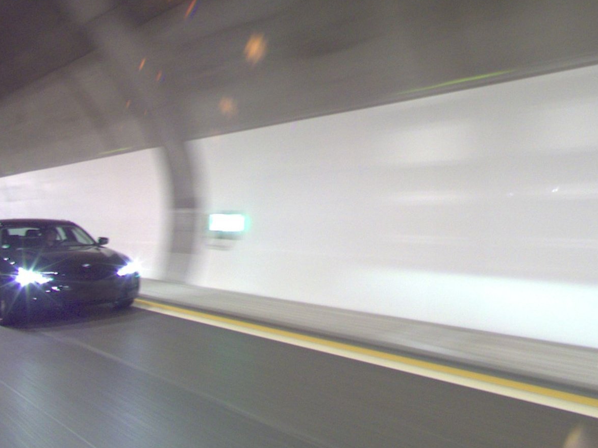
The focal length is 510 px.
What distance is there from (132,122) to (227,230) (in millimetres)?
3969

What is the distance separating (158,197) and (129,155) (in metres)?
1.41

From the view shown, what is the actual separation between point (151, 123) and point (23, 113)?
661 cm

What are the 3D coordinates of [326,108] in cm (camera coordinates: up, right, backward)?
(178, 44, -802)

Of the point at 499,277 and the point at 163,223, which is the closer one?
the point at 499,277

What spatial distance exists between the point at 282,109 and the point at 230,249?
308 centimetres

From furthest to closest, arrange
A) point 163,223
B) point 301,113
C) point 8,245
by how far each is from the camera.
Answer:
point 163,223
point 8,245
point 301,113

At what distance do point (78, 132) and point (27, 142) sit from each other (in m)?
3.87

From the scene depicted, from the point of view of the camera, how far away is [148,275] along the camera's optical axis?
1256 cm

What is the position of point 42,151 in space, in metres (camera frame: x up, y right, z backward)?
(2.23, -7.96, -17.07)

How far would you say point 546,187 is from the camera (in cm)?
570

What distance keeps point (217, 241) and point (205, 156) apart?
5.63 feet

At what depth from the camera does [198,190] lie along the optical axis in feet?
37.2

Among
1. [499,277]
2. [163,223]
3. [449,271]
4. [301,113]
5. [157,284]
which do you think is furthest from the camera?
[163,223]

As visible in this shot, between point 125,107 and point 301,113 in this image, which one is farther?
point 125,107

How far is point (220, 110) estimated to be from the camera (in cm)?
988

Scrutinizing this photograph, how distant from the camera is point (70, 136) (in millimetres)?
15059

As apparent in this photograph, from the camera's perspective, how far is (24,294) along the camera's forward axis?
30.1 feet

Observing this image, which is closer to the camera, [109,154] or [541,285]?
[541,285]

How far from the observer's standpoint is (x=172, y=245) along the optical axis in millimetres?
11986

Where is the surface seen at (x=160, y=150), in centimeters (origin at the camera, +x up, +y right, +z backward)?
(163, -308, -1197)

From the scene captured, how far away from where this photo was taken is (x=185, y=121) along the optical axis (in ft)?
35.6

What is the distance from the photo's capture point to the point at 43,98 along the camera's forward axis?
14.7 m
